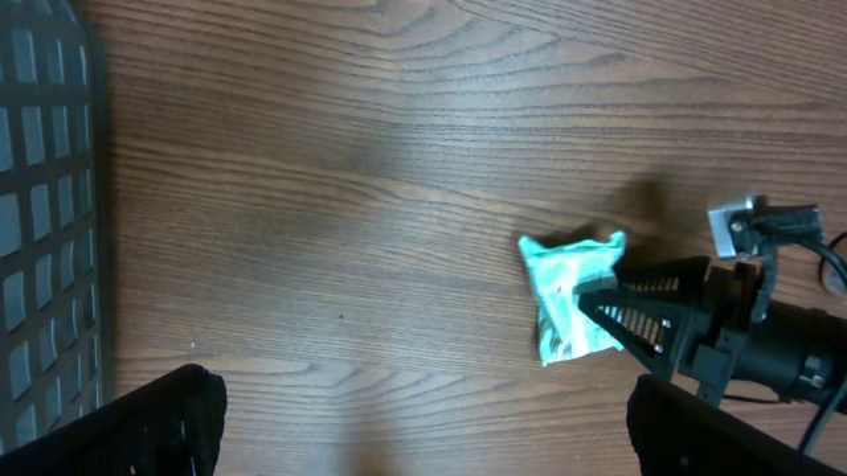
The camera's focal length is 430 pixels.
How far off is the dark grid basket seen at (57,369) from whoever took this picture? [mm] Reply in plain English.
Approximately 235 mm.

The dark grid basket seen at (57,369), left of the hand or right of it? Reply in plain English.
Left, no doubt.

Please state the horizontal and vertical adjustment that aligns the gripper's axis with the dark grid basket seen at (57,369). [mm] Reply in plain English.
You'd move 202 mm to the left and 96 mm down.

